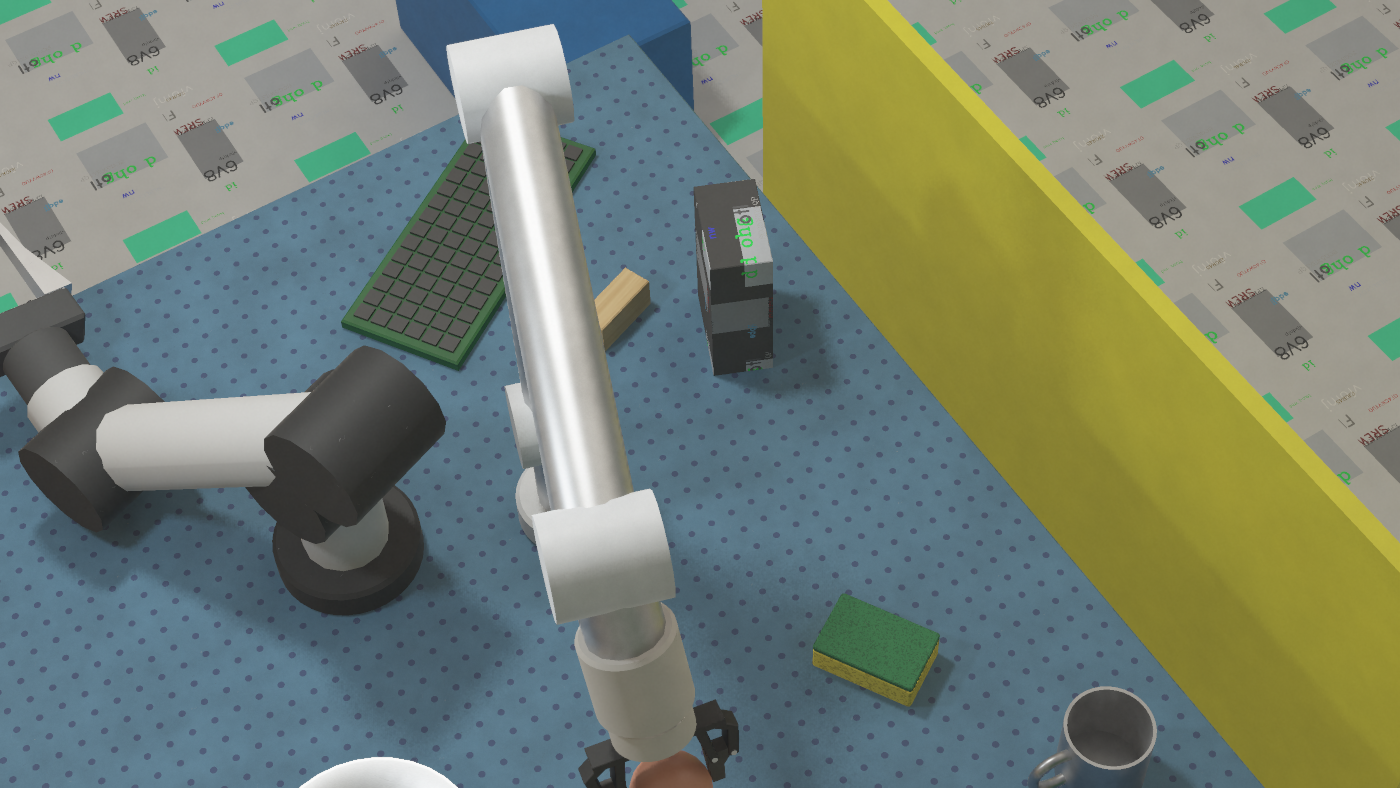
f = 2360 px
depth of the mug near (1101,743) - 2.04 m
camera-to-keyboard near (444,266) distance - 2.34 m
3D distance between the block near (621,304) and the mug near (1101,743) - 0.62 m
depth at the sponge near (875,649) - 2.06 m
